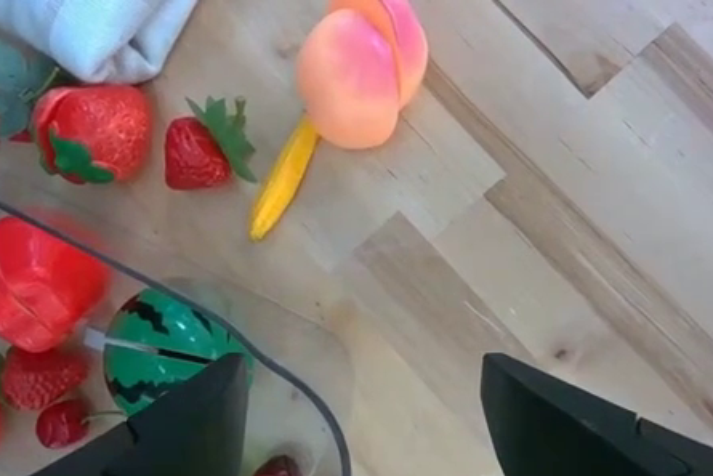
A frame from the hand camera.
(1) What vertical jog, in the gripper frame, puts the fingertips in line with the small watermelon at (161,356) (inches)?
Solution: Move the gripper 1.4 inches down.
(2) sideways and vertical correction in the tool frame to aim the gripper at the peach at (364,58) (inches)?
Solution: Move the gripper 0.1 inches right and 2.6 inches up.
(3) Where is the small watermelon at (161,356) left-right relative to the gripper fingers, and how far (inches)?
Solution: Approximately 2.9 inches left.
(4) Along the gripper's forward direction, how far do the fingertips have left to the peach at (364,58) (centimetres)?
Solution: Approximately 11.2 centimetres.
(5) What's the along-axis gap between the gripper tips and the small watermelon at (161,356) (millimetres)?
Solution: 74 millimetres along the approach axis.
